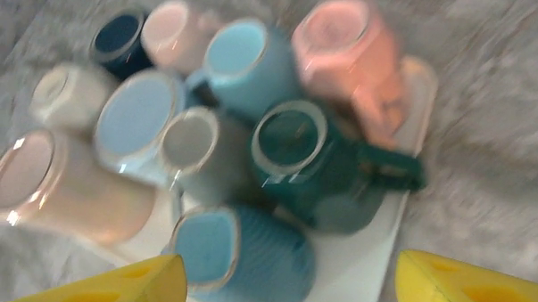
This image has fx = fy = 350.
- Is pulling the small light blue mug at x=137, y=112 to the right in the photo a way to move it away from the pink mug at x=345, y=47?
= no
- To crop away whatever lies beyond the pink mug at x=345, y=47, on the side opposite the small light blue mug at x=137, y=112, which edge of the image would you trim, left or right?
= right
- Would the small light blue mug at x=137, y=112 need a longer hook than the bigger blue mug at x=248, y=262 to pull it in to the camera?
= yes
- If the small light blue mug at x=137, y=112 gets picked up only if it is not closer to the camera than the bigger blue mug at x=248, y=262, does the small light blue mug at x=137, y=112 get picked up?
= yes
